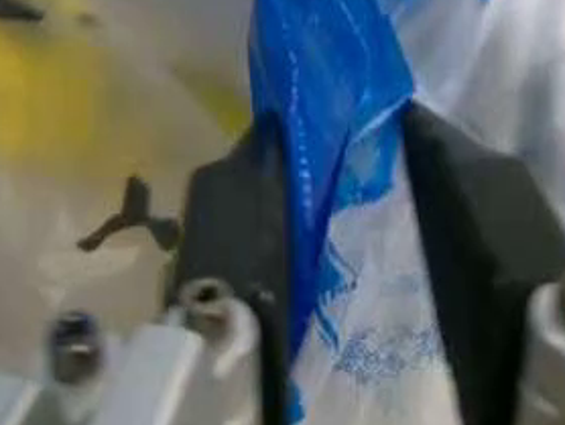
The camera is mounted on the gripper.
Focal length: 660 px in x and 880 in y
**Question:** What distance separates pixel column 374, row 114 from the camera?
**Answer:** around 4.8 inches

**Question:** Depth estimate for pixel column 472, row 324, please.
**Answer:** around 3.7 inches

**Question:** For this image, is the camera closer to pixel column 472, row 330 or not, when compared with pixel column 511, row 17? Yes or no?
**Answer:** yes

